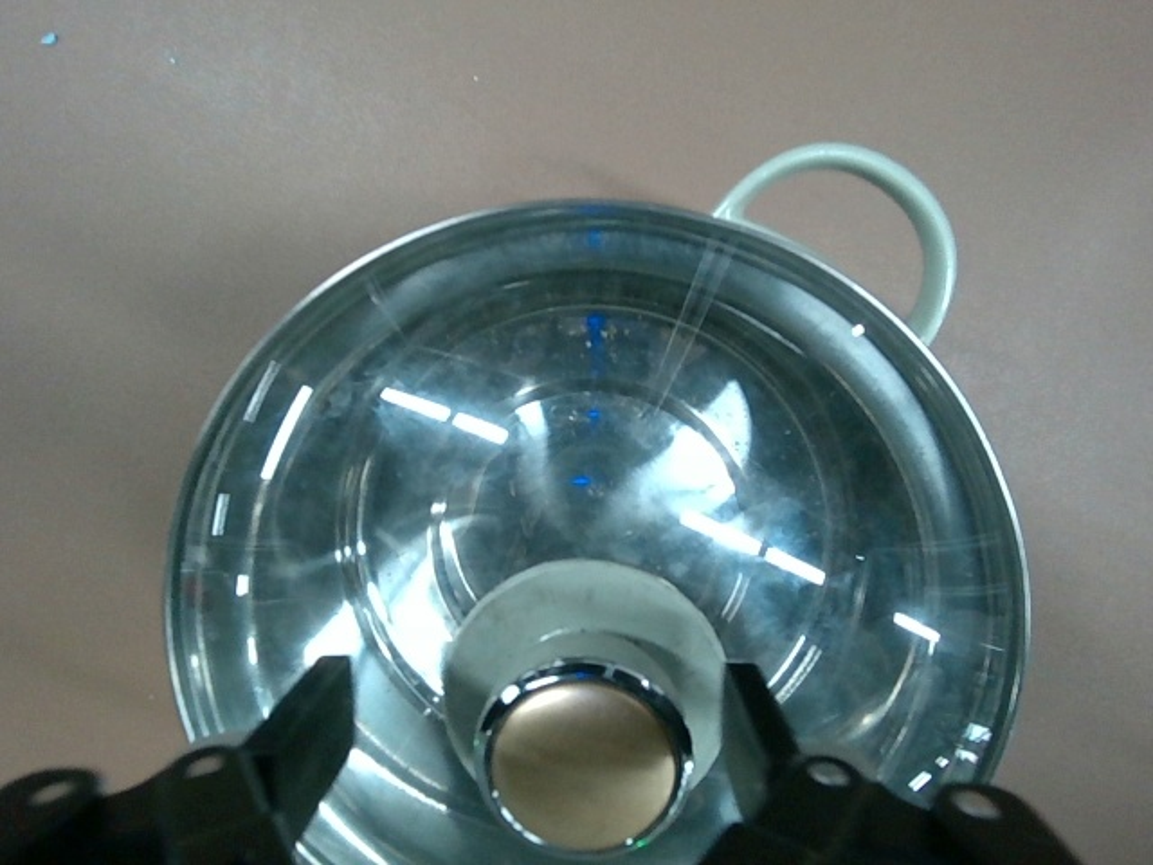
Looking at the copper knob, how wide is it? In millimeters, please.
37mm
